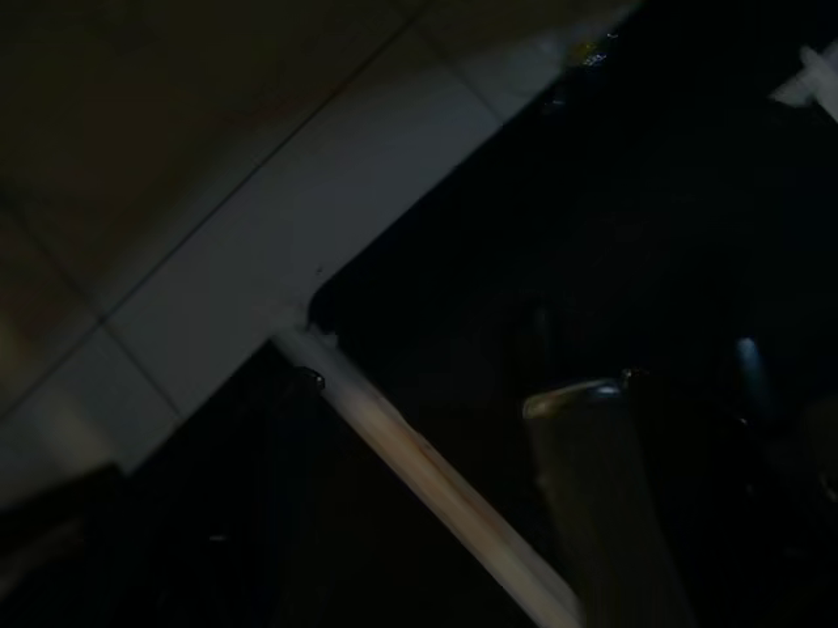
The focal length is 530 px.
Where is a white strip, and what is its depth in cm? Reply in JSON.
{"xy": [513, 563], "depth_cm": 69.1}
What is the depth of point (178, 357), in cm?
75.6
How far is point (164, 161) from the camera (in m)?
0.802
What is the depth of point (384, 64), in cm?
73.4
